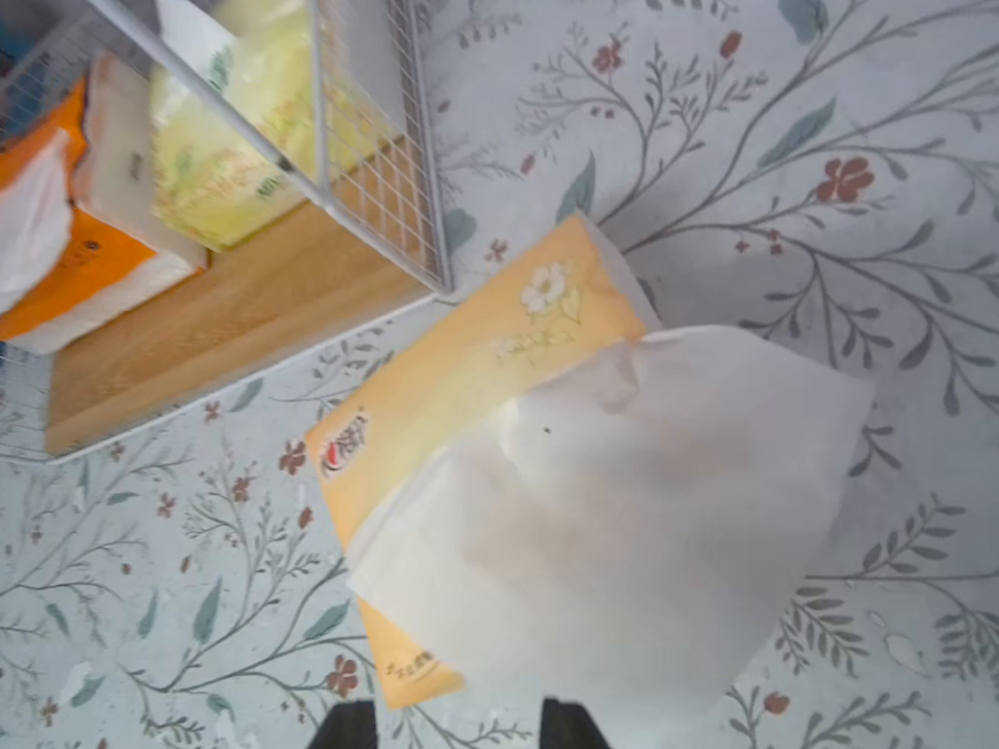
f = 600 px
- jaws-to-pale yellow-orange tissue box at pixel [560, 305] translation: 3 cm to the right, then 3 cm up, then 10 cm forward
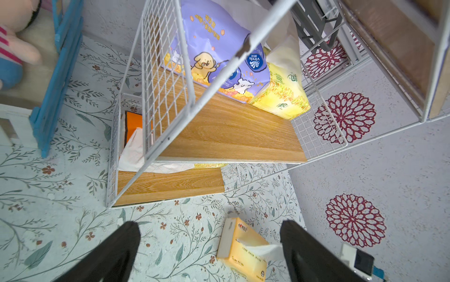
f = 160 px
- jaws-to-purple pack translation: 0 cm to the right, then 10 cm up, then 13 cm forward
